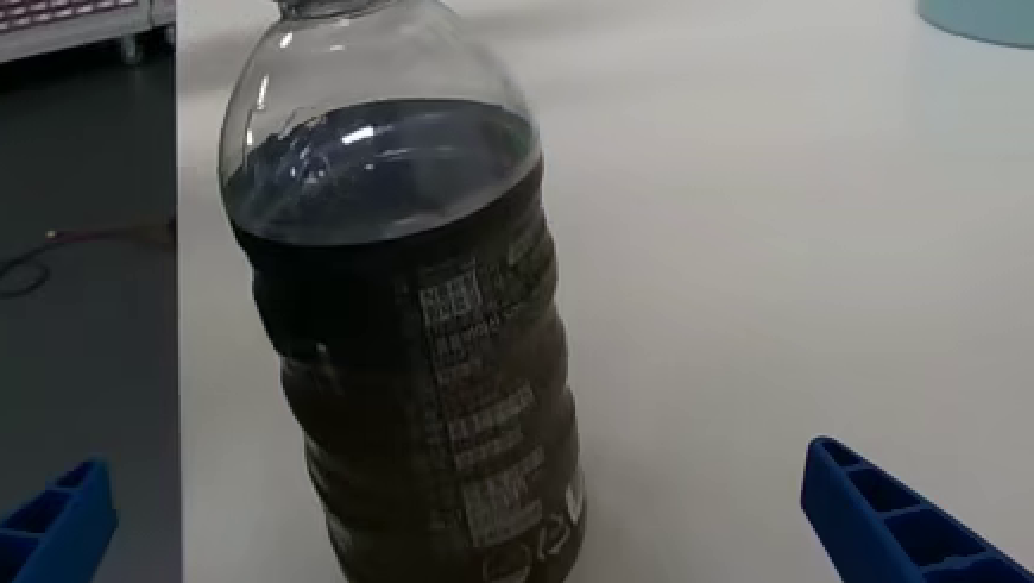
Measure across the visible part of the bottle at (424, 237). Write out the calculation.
Actual size ≈ 6.3 cm
Edge pixels: (249, 262), (545, 221)
Apparent size = √((545 - 249)² + (262 - 221)²) = 299 px
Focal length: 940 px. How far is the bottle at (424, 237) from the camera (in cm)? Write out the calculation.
Depth = focal length · actual size / apparent size = 940 · 6.3 / 299 = 19.8 cm
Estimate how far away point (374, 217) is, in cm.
17.5
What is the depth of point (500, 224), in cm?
18.6
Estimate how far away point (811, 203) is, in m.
0.389
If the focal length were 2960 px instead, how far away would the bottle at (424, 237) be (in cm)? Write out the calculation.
Depth = focal length · actual size / apparent size = 2960 · 6.3 / 299 = 62.4 cm
